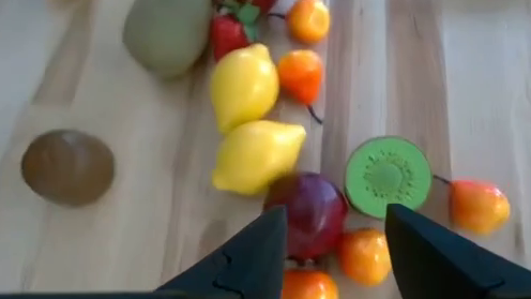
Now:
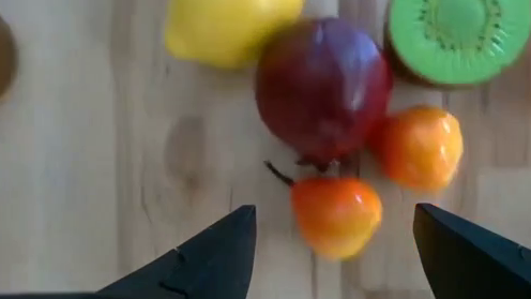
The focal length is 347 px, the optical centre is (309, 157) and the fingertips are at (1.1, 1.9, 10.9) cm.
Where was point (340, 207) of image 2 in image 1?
[312, 289]
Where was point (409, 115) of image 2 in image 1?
[357, 233]
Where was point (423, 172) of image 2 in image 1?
[365, 271]
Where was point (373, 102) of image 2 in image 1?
[333, 225]
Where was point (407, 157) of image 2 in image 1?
[355, 260]
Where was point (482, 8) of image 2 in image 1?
[400, 173]
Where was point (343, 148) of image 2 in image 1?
[314, 251]
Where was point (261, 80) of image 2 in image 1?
[268, 205]
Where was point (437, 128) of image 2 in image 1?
[374, 242]
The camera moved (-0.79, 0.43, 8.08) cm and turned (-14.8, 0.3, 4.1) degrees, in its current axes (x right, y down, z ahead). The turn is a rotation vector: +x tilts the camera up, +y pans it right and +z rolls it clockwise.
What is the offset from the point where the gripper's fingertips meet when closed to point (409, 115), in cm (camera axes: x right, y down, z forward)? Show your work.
Same point in image 1: (357, 233)
Lens distortion: small
With the camera's turn undone = (357, 233) rotated by (14.8, -0.3, -4.1) degrees = (356, 139)
Shift in x = 356 - 409 = -53 px
Pixels from centre = 356 - 309 = 47 px
Depth = (focal length × move right - pixels from centre × move ahead) / shift = (347 × (-0.79) - 47 × 8.08) / (-53) = (-274.13 - 379.76) / (-53) = -653.89 / (-53) = 12.3 cm
Right of the camera = (x - centre x) × depth / focal length = (409 - 309) × 12.3 / 347 = 3.5 cm
Down from the camera = (y - centre y) × depth / focal length = (115 - 157) × 12.3 / 347 = -1.5 cm
From the fingertips = (right, down, depth) - fingertips = (3.5, -1.5, 12.3) - (1.1, 1.9, 10.9) = (2.4, -3.4, 1.4) cm
Would closing now pinch that exact spot? no
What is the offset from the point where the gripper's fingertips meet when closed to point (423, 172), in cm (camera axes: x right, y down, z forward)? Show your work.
Same point in image 1: (365, 271)
Lens distortion: small
With the camera's turn undone = (365, 271) rotated by (14.8, -0.3, -4.1) degrees = (365, 174)
Shift in x = 365 - 423 = -58 px
Pixels from centre = 365 - 309 = 56 px
Depth = (focal length × move right - pixels from centre × move ahead) / shift = (347 × (-0.79) - 56 × 8.08) / (-58) = (-274.13 - 452.48) / (-58) = -726.61 / (-58) = 12.5 cm
Right of the camera = (x - centre x) × depth / focal length = (423 - 309) × 12.5 / 347 = 4.1 cm
Down from the camera = (y - centre y) × depth / focal length = (172 - 157) × 12.5 / 347 = 0.5 cm
From the fingertips = (right, down, depth) - fingertips = (4.1, 0.5, 12.5) - (1.1, 1.9, 10.9) = (3.0, -1.4, 1.6) cm
Would closing now pinch that exact spot? no
